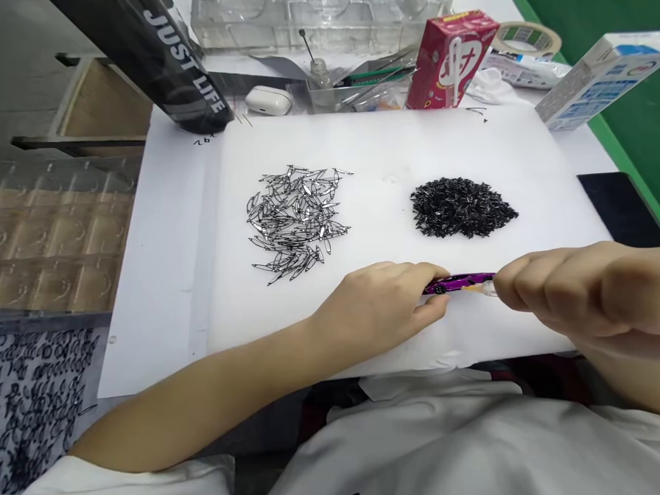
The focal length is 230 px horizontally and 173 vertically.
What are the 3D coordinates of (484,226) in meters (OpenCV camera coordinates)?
(0.161, -0.029, 0.222)

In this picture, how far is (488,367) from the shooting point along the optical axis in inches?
12.06

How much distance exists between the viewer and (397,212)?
0.24 metres

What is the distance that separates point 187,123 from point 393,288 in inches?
14.78

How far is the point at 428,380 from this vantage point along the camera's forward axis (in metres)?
0.28

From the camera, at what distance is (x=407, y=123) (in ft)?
0.94

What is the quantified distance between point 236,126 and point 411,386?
477mm

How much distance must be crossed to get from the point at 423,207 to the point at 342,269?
123 millimetres

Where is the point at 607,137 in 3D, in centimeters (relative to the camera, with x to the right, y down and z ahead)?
(39.6, -20.9, 28.1)

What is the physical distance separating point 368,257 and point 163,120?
1.190 feet

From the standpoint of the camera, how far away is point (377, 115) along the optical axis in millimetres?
299

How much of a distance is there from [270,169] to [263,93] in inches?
6.10

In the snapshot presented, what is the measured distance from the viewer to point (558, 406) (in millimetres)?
196

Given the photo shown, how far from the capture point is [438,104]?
291mm

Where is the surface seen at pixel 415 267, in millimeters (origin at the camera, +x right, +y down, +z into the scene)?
(65, 20, 166)

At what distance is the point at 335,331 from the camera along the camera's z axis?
14.5 centimetres

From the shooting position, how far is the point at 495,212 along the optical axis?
8.90 inches
